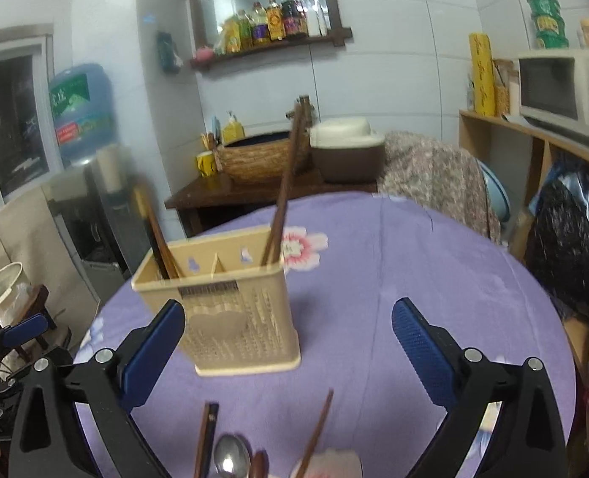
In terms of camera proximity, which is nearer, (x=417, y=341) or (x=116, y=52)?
(x=417, y=341)

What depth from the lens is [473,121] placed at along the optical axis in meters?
0.93

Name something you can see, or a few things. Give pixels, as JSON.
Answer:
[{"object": "brown-handled spoon", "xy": [257, 476]}]

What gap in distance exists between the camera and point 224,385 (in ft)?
0.87

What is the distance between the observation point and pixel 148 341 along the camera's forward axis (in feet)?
0.25

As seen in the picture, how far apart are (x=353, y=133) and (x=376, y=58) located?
586 mm

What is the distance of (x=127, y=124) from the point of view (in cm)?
83.6

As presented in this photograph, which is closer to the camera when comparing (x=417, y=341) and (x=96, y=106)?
(x=417, y=341)

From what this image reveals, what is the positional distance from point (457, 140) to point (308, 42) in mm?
839

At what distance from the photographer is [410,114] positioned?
1.01m

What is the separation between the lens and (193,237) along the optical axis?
110.3cm

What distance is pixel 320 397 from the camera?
241mm

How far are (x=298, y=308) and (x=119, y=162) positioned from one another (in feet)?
2.72

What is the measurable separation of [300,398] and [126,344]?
0.23 metres

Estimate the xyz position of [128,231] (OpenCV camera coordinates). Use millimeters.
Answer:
(-681, -22, 912)

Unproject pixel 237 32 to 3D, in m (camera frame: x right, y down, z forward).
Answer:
(-0.245, -0.908, 0.855)

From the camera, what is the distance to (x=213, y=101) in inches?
44.40

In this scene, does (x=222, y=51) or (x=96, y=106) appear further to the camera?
(x=222, y=51)
